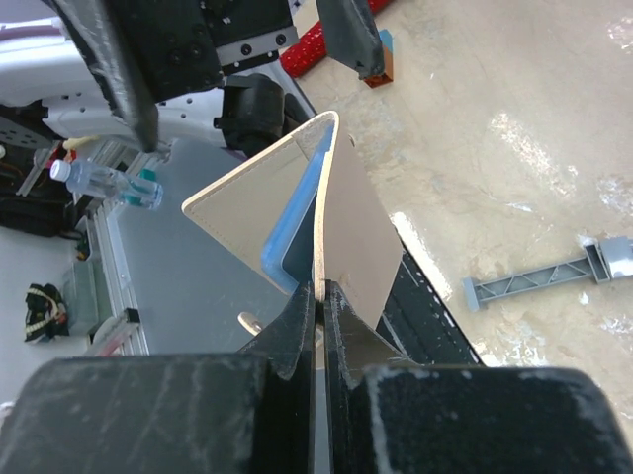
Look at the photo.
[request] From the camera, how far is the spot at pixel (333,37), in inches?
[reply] 7.2 in or so.
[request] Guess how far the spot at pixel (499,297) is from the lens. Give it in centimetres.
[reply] Close to 36.0 cm.
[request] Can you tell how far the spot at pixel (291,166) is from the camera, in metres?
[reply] I'd estimate 0.168 m.
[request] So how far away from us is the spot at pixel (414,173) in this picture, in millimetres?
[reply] The spot at pixel (414,173) sits about 454 mm away.
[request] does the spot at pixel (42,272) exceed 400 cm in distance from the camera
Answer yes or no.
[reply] no
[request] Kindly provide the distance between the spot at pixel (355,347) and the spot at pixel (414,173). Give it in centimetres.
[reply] Looks like 39.8 cm.
